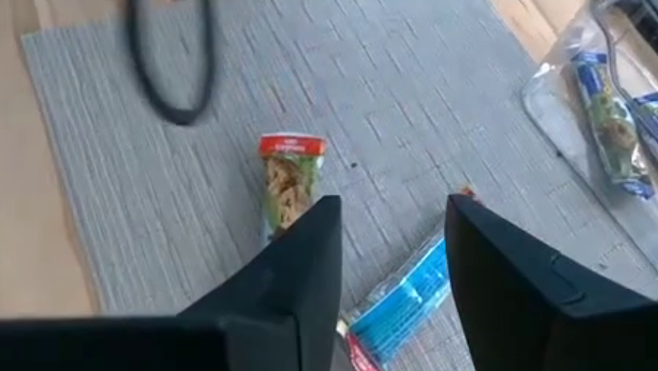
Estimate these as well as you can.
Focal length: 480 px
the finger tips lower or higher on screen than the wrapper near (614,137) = lower
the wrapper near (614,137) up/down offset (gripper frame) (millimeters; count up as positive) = -75
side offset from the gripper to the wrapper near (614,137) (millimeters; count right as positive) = +195
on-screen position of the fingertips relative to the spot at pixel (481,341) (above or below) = above
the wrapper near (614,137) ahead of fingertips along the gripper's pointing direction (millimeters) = 243
